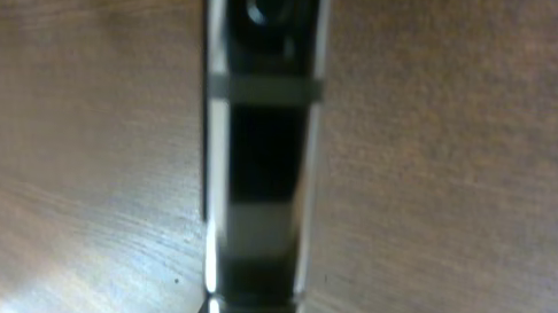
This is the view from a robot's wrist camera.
Question: depth check: the spot at column 196, row 225 vs the spot at column 467, row 85, which is farther
Answer: spot at column 196, row 225

Question: In the actual world, the spot at column 524, row 264 is how far from the spot at column 381, row 102 in cm?
Answer: 7.0

Question: If I'm looking through this camera, how far away is the spot at column 447, row 16 in cm?
Answer: 11.9

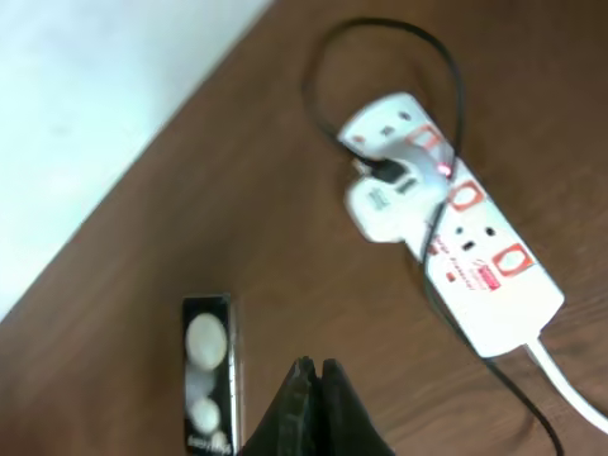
Question: depth check: the spot at column 518, row 304 vs the spot at column 18, row 161, which is farther
Answer: spot at column 18, row 161

Question: In the actual world, the spot at column 18, row 161 is how far from the spot at column 518, row 304 in cm?
Answer: 50.2

Question: If I'm looking through this camera, how far away is the spot at column 360, row 65 in cm?
Answer: 37.0

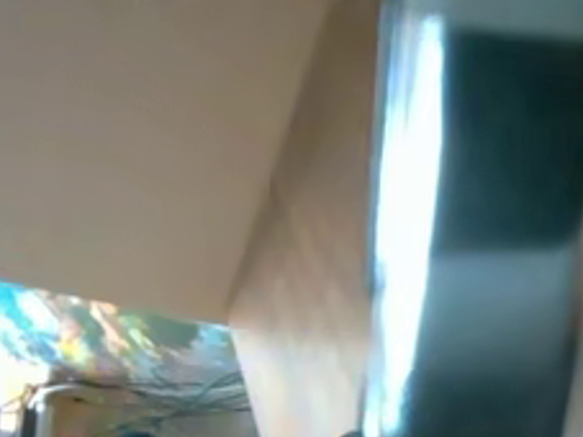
Question: depth check: the spot at column 34, row 147 vs the spot at column 214, row 358, which is farther
Answer: spot at column 214, row 358

Question: In the actual world, the spot at column 44, row 201 is how far from the spot at column 342, row 206 in cm?
Answer: 34.5

Question: If I'm looking through this camera, how far away is the spot at column 127, row 19 in cm?
Answer: 82.9

